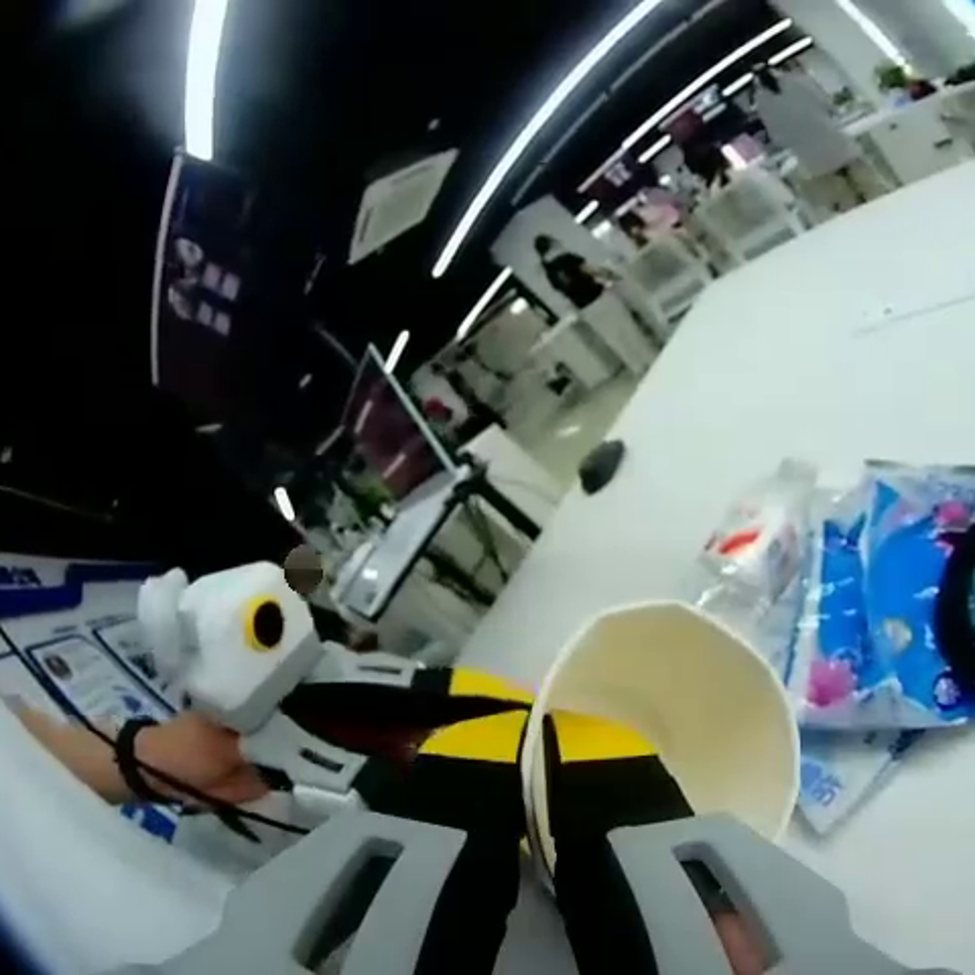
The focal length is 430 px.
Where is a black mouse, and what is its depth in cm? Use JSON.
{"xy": [604, 458], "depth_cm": 60.9}
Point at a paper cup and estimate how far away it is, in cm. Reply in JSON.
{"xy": [659, 669], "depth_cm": 12.9}
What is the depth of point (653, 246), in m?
2.295
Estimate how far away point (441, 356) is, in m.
4.934
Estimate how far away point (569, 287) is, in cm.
310.6
